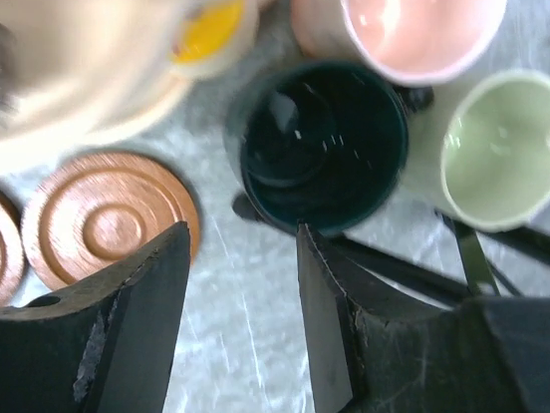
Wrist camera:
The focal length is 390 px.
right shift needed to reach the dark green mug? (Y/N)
Y
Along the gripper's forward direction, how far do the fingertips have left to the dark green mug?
Looks like 0.118m.
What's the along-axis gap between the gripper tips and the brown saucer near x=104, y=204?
It's 0.069m.
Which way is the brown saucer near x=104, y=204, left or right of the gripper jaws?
Going by the photo, left.
